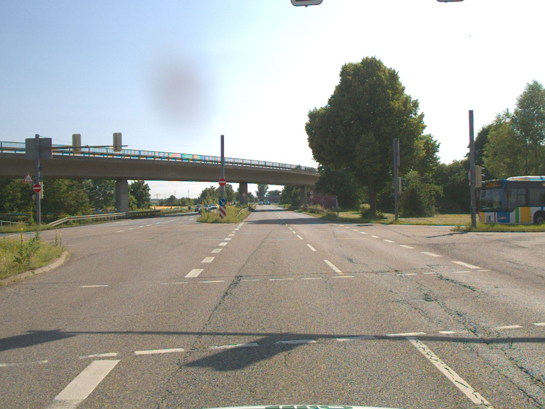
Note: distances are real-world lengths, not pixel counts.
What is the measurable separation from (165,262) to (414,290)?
23.4 ft

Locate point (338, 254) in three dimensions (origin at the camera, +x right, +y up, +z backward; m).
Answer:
(1.99, -1.44, -16.59)

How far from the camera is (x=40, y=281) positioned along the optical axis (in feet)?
35.9

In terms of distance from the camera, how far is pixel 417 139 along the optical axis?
53.2 m

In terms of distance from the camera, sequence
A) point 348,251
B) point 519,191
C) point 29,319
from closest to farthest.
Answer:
point 29,319 → point 348,251 → point 519,191

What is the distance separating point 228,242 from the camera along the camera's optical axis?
71.1ft

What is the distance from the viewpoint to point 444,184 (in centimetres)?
7717

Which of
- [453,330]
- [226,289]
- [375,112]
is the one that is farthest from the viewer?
[375,112]

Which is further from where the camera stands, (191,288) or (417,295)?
(191,288)

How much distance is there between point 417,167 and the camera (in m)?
50.9

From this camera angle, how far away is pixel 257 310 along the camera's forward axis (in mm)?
7851

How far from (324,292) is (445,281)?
9.21 feet

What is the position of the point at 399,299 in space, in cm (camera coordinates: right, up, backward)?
(209, -147, -899)

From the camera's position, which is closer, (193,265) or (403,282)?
(403,282)

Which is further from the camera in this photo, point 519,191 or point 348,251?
point 519,191

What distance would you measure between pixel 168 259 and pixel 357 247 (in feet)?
22.6

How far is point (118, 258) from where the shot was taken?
50.3ft

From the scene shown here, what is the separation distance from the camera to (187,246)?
774 inches

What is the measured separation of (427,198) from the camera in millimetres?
64583

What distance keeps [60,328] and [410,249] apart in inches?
540

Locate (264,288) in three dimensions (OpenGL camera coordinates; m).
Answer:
(-0.15, -1.44, -9.92)

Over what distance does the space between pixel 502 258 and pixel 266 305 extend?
954 centimetres

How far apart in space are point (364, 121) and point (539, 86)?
49.9 feet
